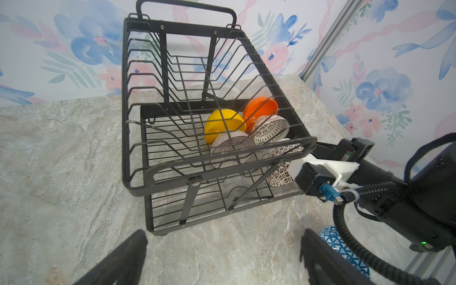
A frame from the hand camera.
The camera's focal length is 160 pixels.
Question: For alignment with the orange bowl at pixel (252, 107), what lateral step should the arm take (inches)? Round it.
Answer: right: 3 inches

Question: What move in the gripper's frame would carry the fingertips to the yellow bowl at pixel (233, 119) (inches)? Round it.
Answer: right: 1 inch, then down: 1 inch, then forward: 12 inches

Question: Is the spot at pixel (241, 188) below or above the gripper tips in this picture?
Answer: above

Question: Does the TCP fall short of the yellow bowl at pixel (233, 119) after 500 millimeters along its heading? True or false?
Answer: false

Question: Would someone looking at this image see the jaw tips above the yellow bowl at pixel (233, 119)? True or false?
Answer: false

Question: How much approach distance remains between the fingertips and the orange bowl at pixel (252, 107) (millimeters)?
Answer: 385 millimeters

